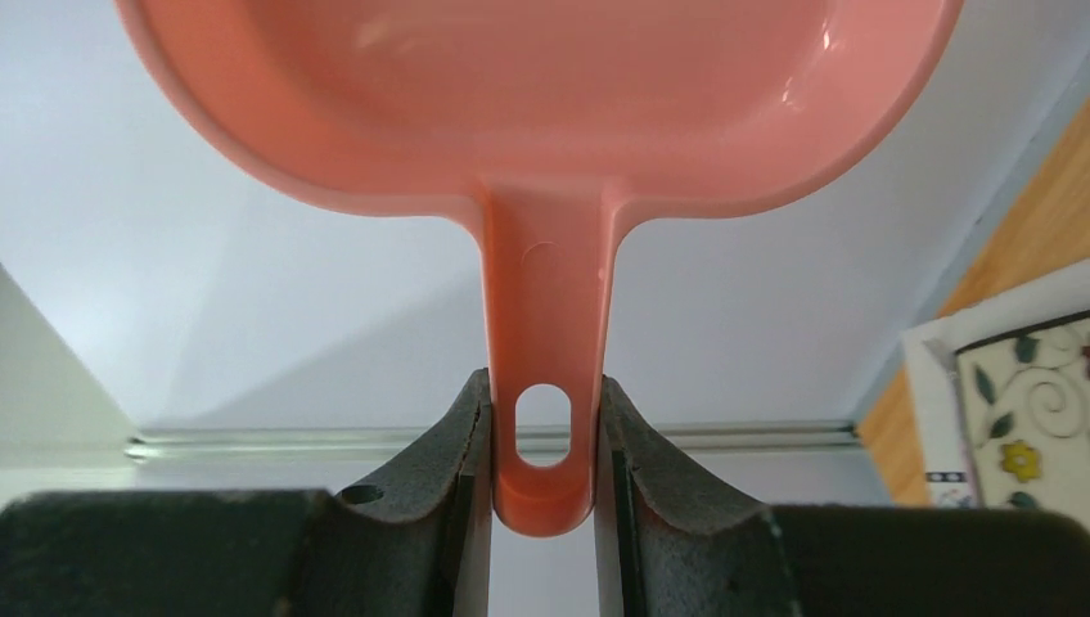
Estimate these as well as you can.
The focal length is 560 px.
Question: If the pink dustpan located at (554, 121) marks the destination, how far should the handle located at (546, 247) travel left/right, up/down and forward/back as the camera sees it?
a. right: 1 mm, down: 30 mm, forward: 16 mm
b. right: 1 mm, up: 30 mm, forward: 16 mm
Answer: b

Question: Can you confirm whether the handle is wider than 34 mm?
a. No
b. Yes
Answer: a

